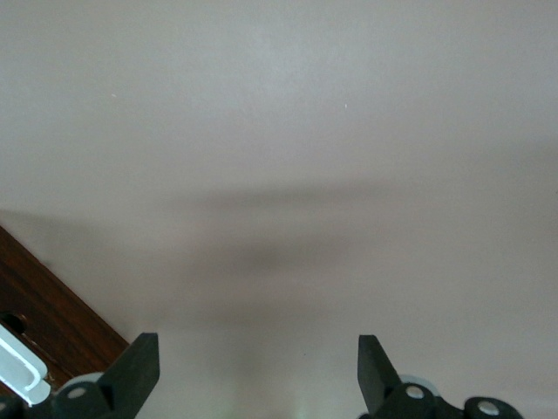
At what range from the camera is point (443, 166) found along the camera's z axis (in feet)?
1.645

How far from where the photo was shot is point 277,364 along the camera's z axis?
0.616 meters

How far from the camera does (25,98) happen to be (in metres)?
0.478

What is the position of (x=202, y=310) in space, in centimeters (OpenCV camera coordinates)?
(-13.6, 16.5, 58.3)

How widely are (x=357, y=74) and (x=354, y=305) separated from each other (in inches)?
14.43

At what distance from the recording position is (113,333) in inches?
22.72

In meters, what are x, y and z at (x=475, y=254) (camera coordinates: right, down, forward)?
(0.314, 0.065, 0.545)

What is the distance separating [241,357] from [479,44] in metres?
0.614

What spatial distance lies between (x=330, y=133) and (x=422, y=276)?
0.281 m

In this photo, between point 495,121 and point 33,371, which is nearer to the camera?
point 33,371

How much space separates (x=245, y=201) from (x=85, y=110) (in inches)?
10.33

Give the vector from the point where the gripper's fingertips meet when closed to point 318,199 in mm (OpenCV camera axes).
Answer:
(69, -75, 356)

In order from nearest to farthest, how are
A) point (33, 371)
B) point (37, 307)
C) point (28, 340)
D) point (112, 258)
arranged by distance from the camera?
point (33, 371) → point (28, 340) → point (37, 307) → point (112, 258)

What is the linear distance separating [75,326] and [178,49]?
442mm

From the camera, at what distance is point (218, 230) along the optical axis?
1.762ft

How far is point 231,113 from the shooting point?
481 mm

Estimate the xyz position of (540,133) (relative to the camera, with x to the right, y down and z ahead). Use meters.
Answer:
(0.373, -0.116, 0.485)

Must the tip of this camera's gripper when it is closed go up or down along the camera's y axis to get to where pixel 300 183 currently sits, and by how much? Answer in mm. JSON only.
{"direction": "up", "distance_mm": 99}

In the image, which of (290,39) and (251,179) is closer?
(290,39)

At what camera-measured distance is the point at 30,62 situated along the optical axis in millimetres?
463

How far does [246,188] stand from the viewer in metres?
0.515

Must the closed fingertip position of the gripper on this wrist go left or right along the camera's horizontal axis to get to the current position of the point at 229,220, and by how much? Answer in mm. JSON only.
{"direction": "left", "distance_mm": 69}

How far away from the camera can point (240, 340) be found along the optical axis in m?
0.602

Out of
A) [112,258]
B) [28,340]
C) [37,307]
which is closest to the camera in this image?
[28,340]

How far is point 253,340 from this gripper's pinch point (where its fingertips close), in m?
0.472
